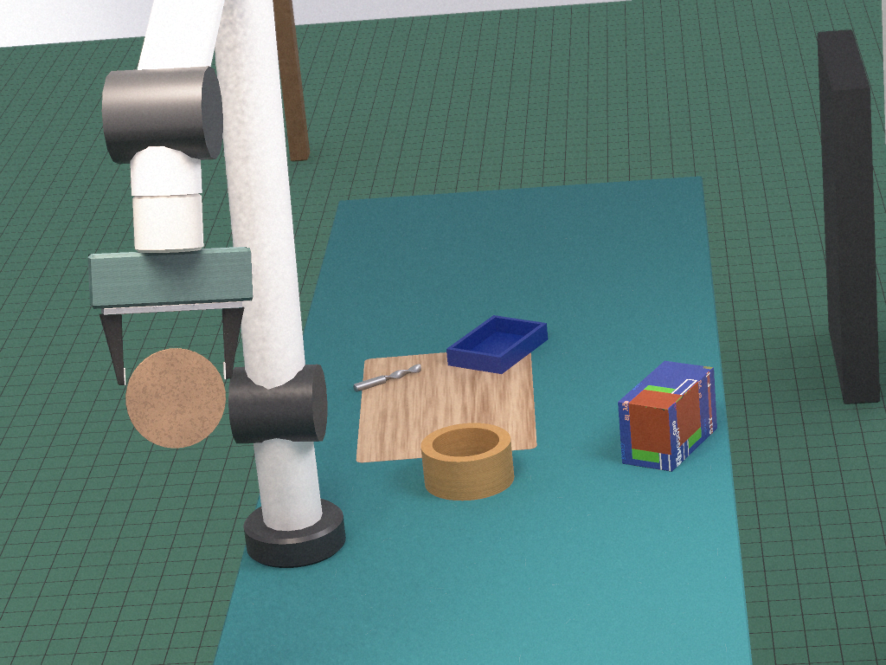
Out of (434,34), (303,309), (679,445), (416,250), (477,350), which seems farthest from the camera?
(434,34)

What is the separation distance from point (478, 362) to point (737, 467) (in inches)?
60.82

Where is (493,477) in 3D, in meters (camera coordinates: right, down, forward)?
(0.056, 0.161, 2.918)

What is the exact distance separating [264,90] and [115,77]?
37.6 cm

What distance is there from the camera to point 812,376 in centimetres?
503.5

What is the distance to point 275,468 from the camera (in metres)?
2.785

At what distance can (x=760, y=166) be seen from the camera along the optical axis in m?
6.167

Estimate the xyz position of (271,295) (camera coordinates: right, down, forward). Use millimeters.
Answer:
(-178, -38, 2728)

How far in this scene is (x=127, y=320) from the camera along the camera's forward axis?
18.474 ft

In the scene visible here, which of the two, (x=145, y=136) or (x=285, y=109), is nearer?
(x=145, y=136)

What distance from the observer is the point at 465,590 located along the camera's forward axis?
8.938 ft

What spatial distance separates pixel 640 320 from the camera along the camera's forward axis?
10.996ft

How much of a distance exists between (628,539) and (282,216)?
0.504 metres

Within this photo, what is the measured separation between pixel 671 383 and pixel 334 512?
42.1cm

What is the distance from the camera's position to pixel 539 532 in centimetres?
283.0

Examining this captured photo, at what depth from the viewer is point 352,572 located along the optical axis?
278.5 cm

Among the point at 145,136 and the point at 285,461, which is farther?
the point at 285,461
